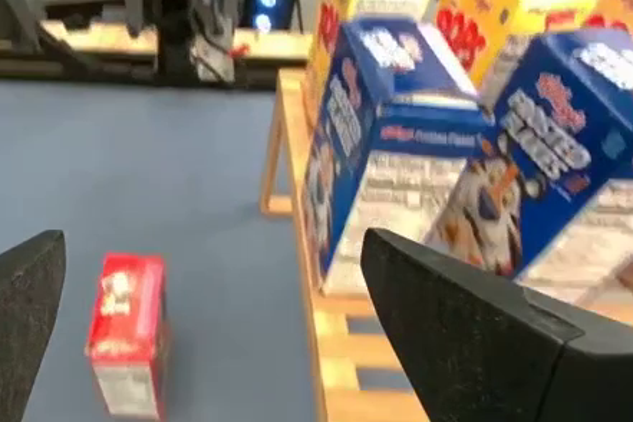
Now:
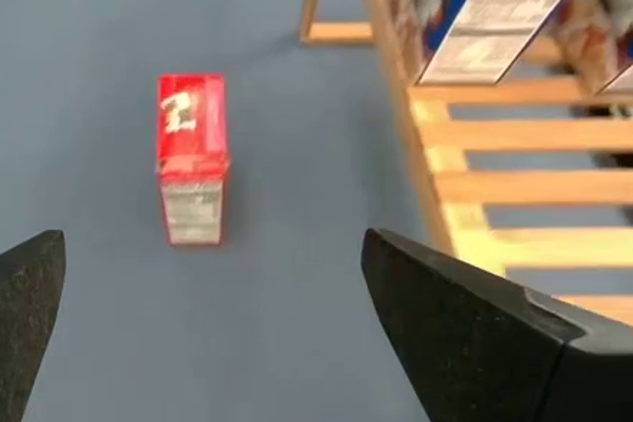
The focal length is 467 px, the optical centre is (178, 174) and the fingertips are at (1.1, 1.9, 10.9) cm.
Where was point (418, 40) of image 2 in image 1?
[317, 258]
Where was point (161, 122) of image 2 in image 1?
[98, 302]
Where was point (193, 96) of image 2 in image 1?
[130, 278]
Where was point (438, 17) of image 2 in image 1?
[326, 245]
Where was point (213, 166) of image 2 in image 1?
[141, 350]
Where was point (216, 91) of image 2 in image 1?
[153, 273]
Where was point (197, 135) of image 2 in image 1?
[129, 318]
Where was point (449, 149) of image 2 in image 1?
[344, 365]
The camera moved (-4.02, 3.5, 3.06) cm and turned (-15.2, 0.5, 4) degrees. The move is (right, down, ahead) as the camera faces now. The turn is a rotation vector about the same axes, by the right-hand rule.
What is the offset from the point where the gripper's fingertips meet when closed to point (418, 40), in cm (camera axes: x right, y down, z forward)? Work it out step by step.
In image 1: (317, 258)
Lens distortion: small
Corrected for the turn = (317, 258) rotated by (15.2, -0.5, -4) degrees = (312, 124)
Shift in x = 312 - 418 = -106 px
Pixels from centre = 312 - 178 = 134 px
Depth = (focal length * move right - pixels from centre * move ahead) / shift = (467 * (-4.02) - 134 * 3.06) / (-106) = (-1877.34 - 410.04) / (-106) = -2287.38 / (-106) = 21.6 cm
Right of the camera = (x - centre x) * depth / focal length = (418 - 178) * 21.6 / 467 = 11.1 cm
Down from the camera = (y - centre y) * depth / focal length = (40 - 174) * 21.6 / 467 = -6.2 cm
From the fingertips = (right, down, depth) - fingertips = (11.1, -6.2, 21.6) - (1.1, 1.9, 10.9) = (10.0, -8.1, 10.7) cm
Between the fingers? no
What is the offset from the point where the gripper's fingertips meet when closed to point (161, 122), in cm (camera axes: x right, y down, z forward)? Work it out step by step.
In image 1: (98, 302)
Lens distortion: small
Corrected for the turn = (98, 302) rotated by (15.2, -0.5, -4) degrees = (101, 180)
Shift in x = 101 - 161 = -60 px
Pixels from centre = 101 - 178 = -77 px
Depth = (focal length * move right - pixels from centre * move ahead) / shift = (467 * (-4.02) - (-77) * 3.06) / (-60) = (-1877.34 - (-235.62)) / (-60) = -1641.72 / (-60) = 27.4 cm
Right of the camera = (x - centre x) * depth / focal length = (161 - 178) * 27.4 / 467 = -1.0 cm
Down from the camera = (y - centre y) * depth / focal length = (122 - 174) * 27.4 / 467 = -3.1 cm
From the fingertips = (right, down, depth) - fingertips = (-1.0, -3.1, 27.4) - (1.1, 1.9, 10.9) = (-2.1, -5.0, 16.5) cm
Between the fingers? no
